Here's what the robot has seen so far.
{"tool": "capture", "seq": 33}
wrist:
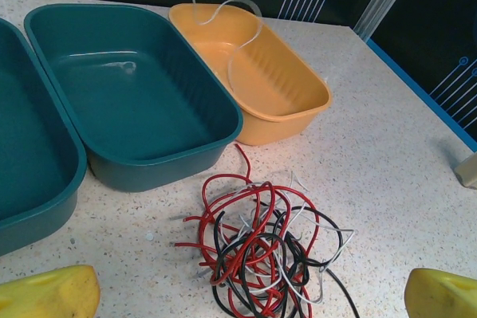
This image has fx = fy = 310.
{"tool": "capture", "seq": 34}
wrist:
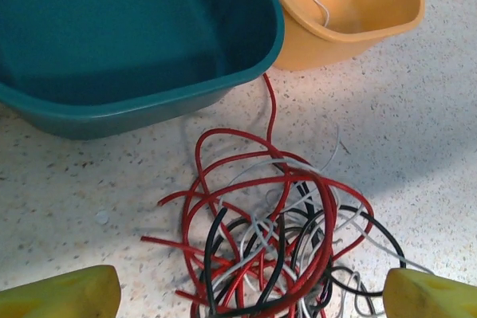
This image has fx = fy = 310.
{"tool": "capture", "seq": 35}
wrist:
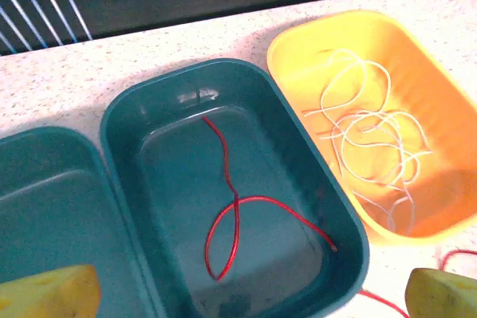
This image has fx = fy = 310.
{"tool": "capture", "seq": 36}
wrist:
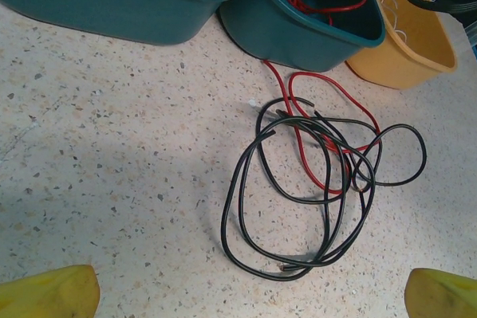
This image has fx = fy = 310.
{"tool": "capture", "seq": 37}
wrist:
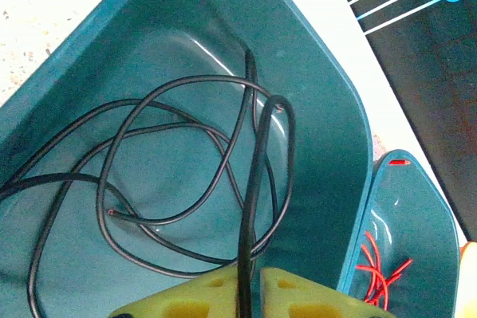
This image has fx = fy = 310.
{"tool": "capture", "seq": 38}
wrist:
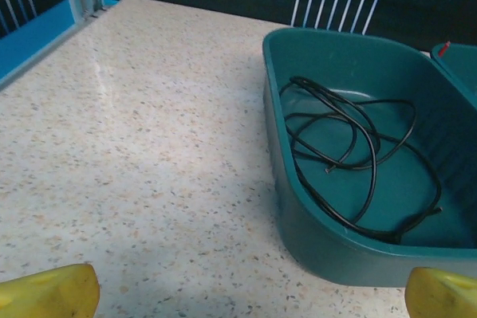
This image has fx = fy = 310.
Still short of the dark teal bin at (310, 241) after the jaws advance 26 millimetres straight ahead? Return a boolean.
true
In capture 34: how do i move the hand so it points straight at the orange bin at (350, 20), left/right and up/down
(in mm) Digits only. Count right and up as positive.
[98, 66]
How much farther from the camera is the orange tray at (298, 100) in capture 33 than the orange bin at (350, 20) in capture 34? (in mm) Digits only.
166
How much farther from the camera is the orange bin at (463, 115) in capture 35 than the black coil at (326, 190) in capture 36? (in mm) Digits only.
43
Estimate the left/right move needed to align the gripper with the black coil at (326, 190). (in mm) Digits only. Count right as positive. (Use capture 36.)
62
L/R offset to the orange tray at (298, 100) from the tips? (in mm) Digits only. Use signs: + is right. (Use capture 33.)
71
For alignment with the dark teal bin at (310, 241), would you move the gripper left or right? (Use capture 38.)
right
